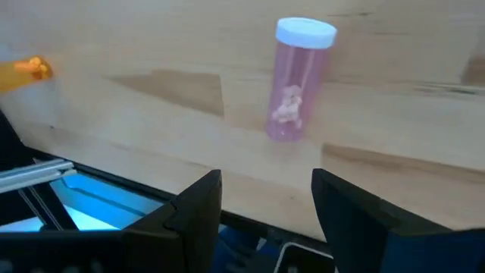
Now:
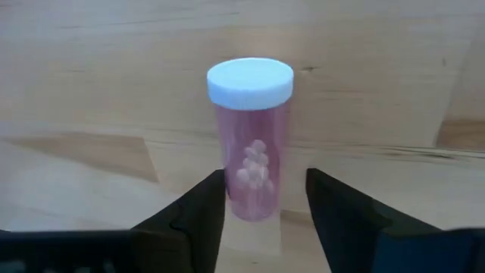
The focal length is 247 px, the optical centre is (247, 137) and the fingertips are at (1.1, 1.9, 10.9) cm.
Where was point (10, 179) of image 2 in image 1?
[101, 114]
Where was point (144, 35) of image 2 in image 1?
out of view
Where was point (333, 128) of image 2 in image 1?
[375, 65]
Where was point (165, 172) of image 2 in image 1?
[232, 106]
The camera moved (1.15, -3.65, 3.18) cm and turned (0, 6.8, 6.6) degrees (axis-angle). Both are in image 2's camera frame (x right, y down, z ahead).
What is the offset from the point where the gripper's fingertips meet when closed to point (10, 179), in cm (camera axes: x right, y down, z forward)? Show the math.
Match in image 1: (101, 114)
Lens distortion: small
Corrected for the turn = (101, 114) rotated by (0, -6.8, -6.6) degrees = (56, 132)
Shift in y = 132 - 179 = -47 px
Pixels from centre = 132 - 137 = -5 px
Depth = (focal length * move down - pixels from centre * move ahead) / shift = (247 * (-3.65) - (-5) * 3.18) / (-47) = (-901.55 - (-15.9)) / (-47) = -885.65 / (-47) = 18.8 cm
Right of the camera ~ -18.3 cm
Down from the camera ~ 3.3 cm
Offset = (right, down, depth) - fingertips = (-18.3, 3.3, 18.8) - (1.1, 1.9, 10.9) = (-19.4, 1.4, 7.9) cm
If I closed now, would that point be between the fingertips? no
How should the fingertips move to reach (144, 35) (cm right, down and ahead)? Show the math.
Match in image 1: out of view, so can't triangulate
Depth by eye ~ 9.2 cm
Right of the camera = (x - centre x) * depth / focal length = (144 - 247) * 9.2 / 247 = -3.8 cm
Down from the camera = (y - centre y) * depth / focal length = (35 - 137) * 9.2 / 247 = -3.8 cm
Offset = (right, down, depth) - fingertips = (-3.8, -3.8, 9.2) - (1.1, 1.9, 10.9) = (-4.9, -5.7, -1.7) cm
If I closed now, would that point be between the fingertips? no
